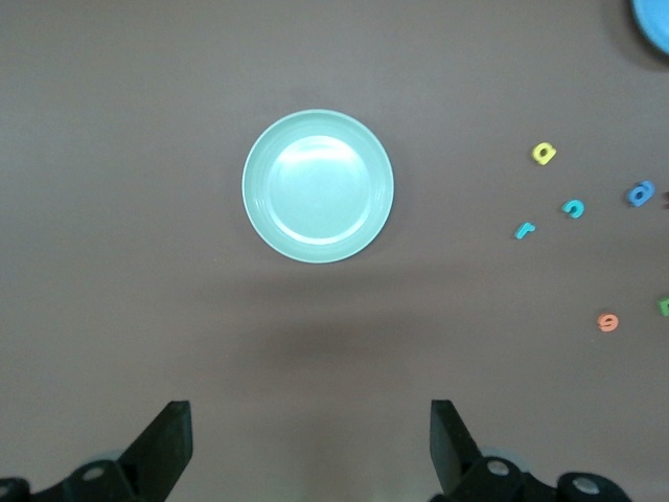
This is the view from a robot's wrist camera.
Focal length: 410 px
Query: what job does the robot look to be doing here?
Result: Not clear, maybe tabletop pick-and-place
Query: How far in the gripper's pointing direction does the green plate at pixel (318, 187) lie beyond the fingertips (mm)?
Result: Around 395 millimeters.
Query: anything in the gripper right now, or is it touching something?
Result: No, the black fingers are open with nothing between them.
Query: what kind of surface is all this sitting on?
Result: Plain, flat grey-brown surface
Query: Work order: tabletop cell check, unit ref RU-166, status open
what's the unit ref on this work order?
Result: RU-166
